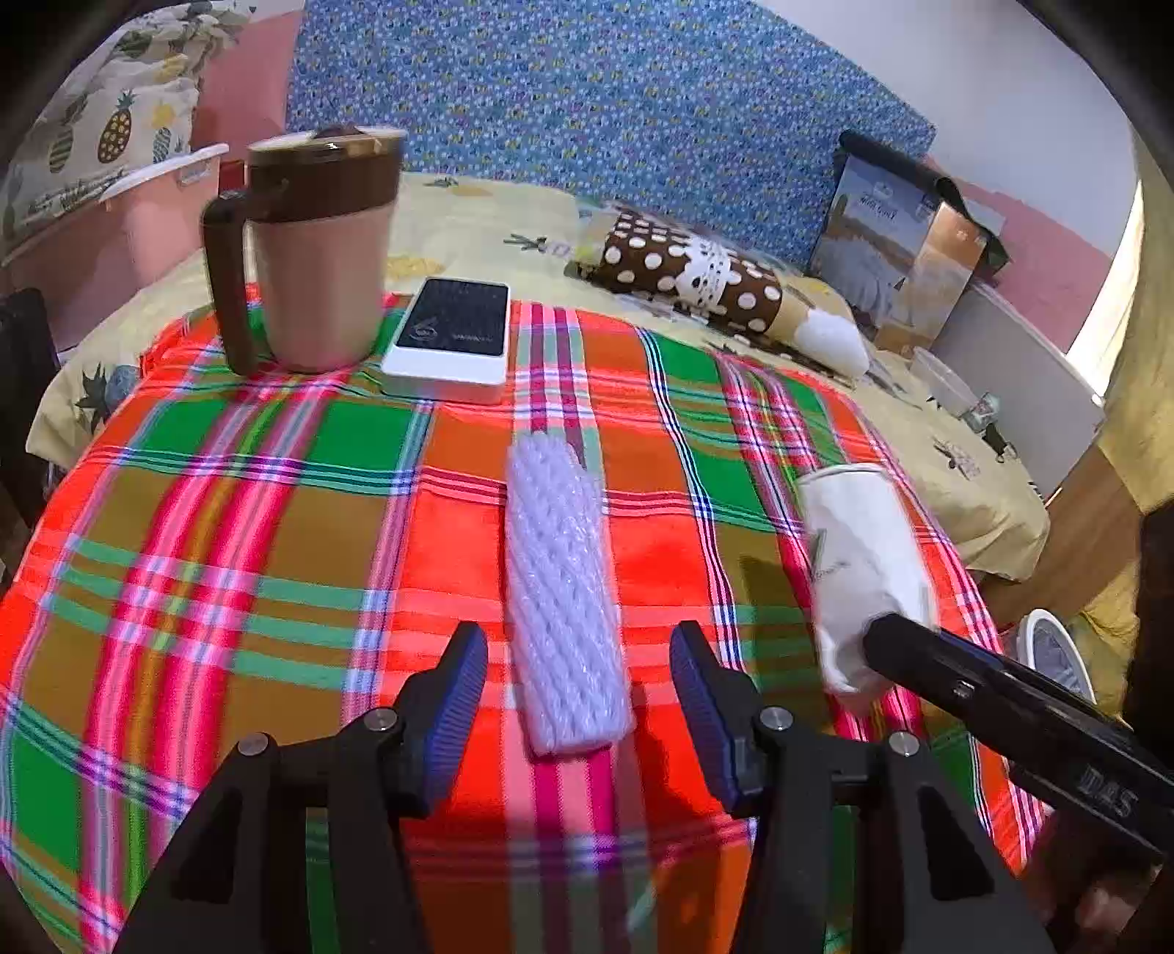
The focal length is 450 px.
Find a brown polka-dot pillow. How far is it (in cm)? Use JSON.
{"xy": [690, 279], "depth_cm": 57.7}
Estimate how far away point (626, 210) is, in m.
1.015
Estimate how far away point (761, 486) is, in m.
0.241
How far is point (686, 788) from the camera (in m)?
0.128
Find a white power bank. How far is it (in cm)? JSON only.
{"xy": [451, 335], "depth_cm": 24.3}
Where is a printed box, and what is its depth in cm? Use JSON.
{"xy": [894, 249], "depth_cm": 81.5}
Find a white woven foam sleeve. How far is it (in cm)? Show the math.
Position in the image: (560, 587)
Opposite edges: (507, 599), (613, 585)
Size in pixels = √((613 − 507)² + (599 − 585)²) = 107 px
True size ≈ 3.5 cm
Depth = focal length × true size ÷ size in pixels = 450 × 3.5 ÷ 107 = 14.7 cm
